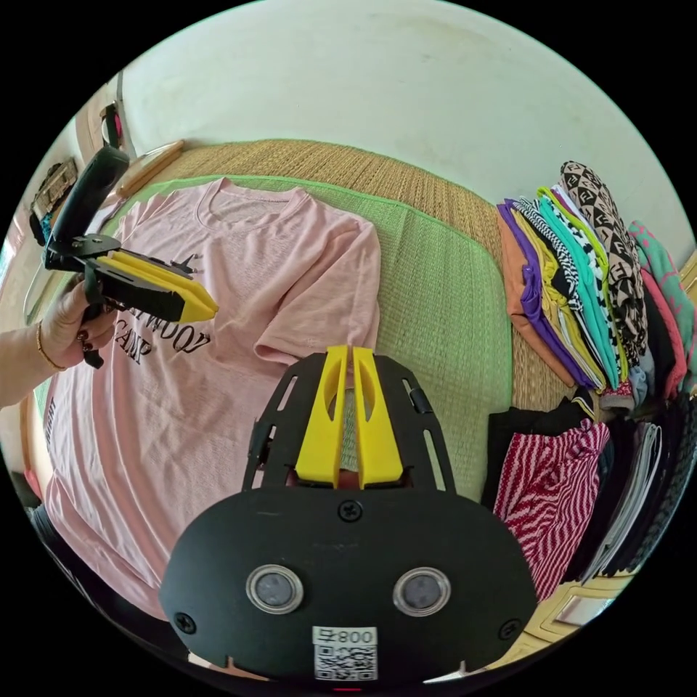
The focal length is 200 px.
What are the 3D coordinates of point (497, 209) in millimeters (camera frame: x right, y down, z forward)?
(340, -330, 318)

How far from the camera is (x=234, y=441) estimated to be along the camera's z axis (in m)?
0.157

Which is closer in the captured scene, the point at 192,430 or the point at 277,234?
the point at 192,430

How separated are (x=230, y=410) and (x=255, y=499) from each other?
148 mm

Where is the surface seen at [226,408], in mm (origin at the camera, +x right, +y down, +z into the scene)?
(-115, 51, 165)

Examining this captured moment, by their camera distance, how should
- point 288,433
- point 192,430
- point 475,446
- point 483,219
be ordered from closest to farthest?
point 288,433
point 192,430
point 475,446
point 483,219

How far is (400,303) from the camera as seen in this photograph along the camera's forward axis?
224 mm

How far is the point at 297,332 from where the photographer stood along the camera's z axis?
0.185 meters

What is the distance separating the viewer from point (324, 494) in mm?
48

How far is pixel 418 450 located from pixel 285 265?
233 mm

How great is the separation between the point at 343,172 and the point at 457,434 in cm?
48.2

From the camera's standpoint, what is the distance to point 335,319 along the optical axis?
0.198m

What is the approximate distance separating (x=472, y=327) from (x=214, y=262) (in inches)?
13.53

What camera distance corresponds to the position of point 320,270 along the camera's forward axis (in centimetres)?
22.2

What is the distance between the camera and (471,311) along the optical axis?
23.7cm

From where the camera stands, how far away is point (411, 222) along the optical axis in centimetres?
27.6

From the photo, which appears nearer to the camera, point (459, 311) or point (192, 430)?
point (192, 430)

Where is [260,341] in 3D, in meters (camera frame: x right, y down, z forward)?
(-0.081, -0.011, 0.175)

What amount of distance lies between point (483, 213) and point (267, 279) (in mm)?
498

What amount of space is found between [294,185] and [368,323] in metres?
0.304

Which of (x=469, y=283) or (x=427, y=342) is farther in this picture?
(x=469, y=283)

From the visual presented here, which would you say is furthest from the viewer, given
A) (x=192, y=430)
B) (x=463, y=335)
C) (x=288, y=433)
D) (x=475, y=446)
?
(x=463, y=335)

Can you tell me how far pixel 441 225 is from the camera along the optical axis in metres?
0.289
